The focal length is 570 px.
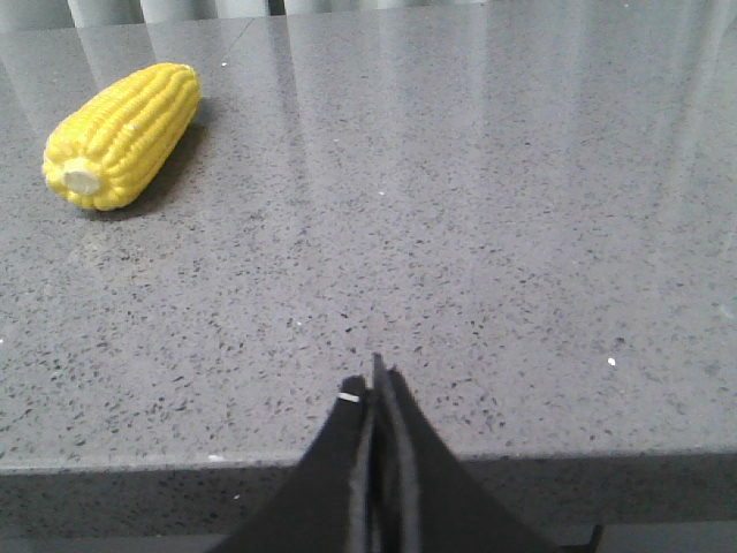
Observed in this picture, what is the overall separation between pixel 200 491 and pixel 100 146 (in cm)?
17.7

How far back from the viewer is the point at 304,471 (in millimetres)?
79

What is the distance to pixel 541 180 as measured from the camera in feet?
0.98

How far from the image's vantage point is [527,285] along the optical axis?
0.750 feet

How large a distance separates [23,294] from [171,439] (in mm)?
117

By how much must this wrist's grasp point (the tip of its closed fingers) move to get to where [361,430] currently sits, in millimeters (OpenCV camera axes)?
(-4, -6, -27)

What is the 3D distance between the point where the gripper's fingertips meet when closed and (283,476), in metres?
0.07

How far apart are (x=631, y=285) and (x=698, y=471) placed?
0.08 meters

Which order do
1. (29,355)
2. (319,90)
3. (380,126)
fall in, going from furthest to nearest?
(319,90) → (380,126) → (29,355)

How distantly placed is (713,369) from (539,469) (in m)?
0.07

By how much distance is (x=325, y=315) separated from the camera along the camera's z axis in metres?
0.22

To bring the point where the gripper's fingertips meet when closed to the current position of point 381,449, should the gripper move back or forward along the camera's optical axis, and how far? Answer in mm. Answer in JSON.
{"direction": "back", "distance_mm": 27}

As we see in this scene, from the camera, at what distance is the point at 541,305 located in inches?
8.57

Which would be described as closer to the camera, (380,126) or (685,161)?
(685,161)

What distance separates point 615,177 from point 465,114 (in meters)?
0.12

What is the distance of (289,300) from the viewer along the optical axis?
9.05 inches

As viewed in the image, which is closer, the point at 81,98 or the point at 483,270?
the point at 483,270

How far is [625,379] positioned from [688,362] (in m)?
0.02

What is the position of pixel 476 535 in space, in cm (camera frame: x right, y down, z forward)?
(1.2, 3.0, 6.3)

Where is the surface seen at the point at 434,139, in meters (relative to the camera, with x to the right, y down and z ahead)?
(0.044, -0.077, 0.353)

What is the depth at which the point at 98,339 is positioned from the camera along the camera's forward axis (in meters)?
0.22

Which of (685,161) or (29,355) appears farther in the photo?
(685,161)

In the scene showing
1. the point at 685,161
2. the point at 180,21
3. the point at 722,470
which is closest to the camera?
the point at 722,470

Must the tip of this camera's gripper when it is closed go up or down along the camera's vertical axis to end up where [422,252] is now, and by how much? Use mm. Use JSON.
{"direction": "up", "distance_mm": 36}

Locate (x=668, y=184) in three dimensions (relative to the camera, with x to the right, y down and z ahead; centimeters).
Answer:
(15.3, -3.9, 28.8)

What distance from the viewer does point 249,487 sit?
172mm

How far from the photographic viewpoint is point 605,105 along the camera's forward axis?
1.250 feet
